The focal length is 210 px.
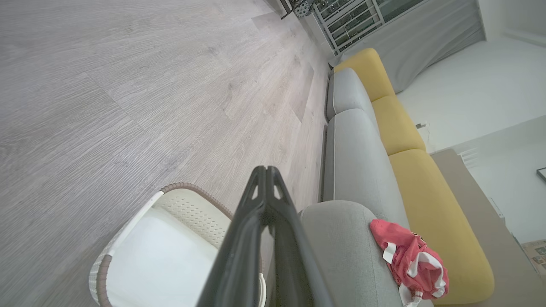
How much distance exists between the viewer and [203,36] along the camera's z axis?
90.9cm

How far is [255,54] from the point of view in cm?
128.6

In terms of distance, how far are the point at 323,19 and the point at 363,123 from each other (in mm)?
2812

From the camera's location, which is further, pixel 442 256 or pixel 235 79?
pixel 442 256

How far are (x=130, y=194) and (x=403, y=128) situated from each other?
7.753ft

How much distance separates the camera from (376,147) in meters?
1.370

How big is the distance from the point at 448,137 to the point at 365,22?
7.777ft

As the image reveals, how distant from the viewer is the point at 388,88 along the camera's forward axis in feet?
9.202

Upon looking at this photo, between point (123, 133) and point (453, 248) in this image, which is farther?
point (453, 248)

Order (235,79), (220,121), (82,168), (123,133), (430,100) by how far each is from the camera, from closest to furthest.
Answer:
(82,168)
(123,133)
(220,121)
(235,79)
(430,100)

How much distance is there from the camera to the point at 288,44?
6.370 ft

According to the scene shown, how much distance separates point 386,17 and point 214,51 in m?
3.590

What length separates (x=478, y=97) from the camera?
7.463 feet

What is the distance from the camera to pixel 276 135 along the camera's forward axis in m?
1.101

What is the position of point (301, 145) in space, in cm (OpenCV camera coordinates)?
(19.3, -0.5, 132.5)

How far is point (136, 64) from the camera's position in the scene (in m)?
0.591

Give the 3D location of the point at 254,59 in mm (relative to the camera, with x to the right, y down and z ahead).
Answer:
(-101, -516, 1236)

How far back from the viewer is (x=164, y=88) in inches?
25.25

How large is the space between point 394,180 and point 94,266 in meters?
1.610

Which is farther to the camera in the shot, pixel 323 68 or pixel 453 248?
pixel 323 68

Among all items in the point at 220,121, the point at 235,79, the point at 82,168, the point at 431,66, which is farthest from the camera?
the point at 431,66

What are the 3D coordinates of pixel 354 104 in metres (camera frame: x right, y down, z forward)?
(0.746, -0.376, 1.872)

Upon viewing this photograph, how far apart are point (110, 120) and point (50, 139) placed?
0.120 m
